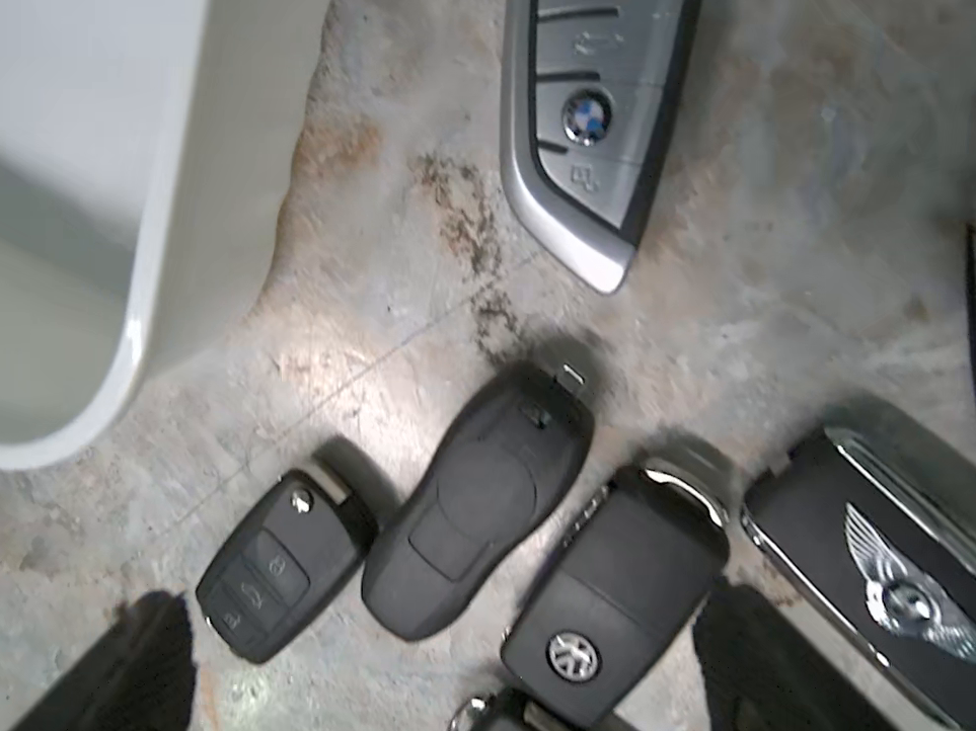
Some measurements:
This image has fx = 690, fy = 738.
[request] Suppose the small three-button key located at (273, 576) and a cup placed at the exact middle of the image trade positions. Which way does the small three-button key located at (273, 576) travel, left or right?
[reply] right
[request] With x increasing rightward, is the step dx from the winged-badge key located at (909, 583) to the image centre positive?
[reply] no
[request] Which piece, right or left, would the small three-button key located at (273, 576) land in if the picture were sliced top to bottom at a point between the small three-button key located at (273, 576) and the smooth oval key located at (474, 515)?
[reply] left
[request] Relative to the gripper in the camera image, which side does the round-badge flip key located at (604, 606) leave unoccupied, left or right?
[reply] left
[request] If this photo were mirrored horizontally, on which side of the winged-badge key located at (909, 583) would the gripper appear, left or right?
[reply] right
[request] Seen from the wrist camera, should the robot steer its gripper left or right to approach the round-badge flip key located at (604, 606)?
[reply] right
